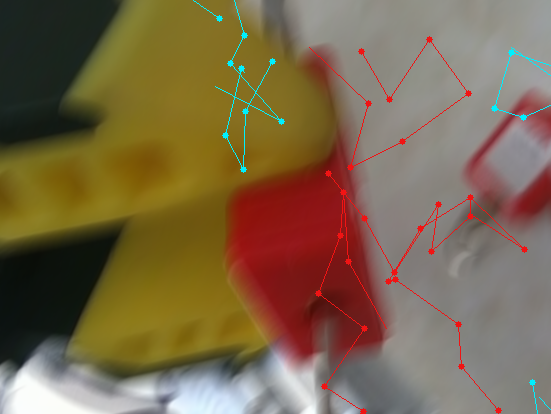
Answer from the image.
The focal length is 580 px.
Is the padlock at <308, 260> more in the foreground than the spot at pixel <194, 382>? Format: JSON {"result": true}
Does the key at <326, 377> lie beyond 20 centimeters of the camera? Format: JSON {"result": false}
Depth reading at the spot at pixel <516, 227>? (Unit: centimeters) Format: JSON {"result_cm": 28}
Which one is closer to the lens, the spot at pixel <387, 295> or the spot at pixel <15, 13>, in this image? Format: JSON {"result": "spot at pixel <15, 13>"}
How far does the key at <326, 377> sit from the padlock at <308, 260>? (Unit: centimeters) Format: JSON {"result_cm": 2}
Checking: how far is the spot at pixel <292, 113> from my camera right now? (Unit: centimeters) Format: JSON {"result_cm": 9}
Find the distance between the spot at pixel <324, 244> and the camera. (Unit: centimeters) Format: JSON {"result_cm": 8}
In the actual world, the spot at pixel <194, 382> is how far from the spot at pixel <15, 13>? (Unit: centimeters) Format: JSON {"result_cm": 43}
